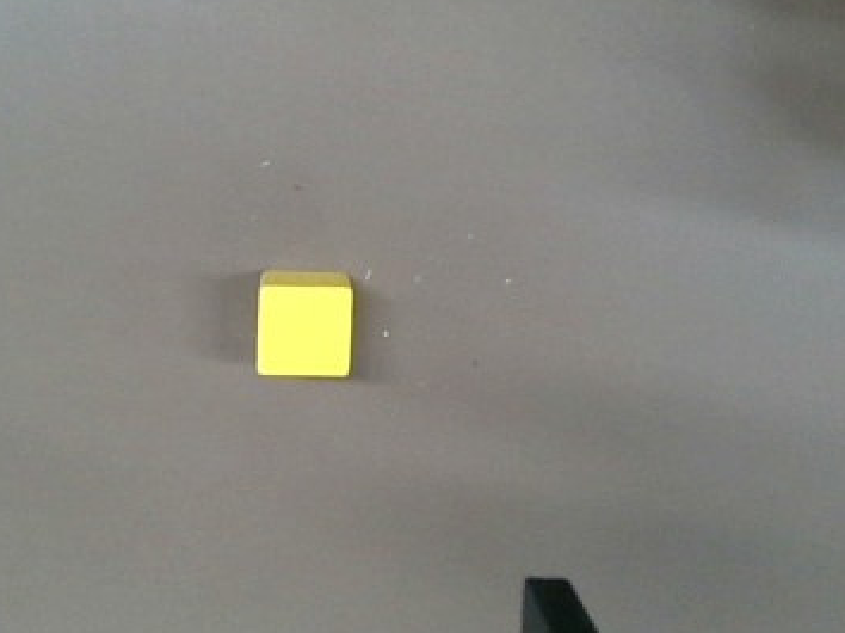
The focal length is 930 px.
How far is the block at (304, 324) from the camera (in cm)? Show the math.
Real size ~ 5.2 cm
Edge pixels: (256, 324), (354, 324)
Size in pixels = 354 - 256 = 98 px
Distance = focal length * real size / size in pixels = 930 * 5.2 / 98 = 49.3 cm
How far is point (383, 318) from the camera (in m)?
0.545
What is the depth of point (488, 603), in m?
0.573
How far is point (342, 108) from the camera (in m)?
0.525
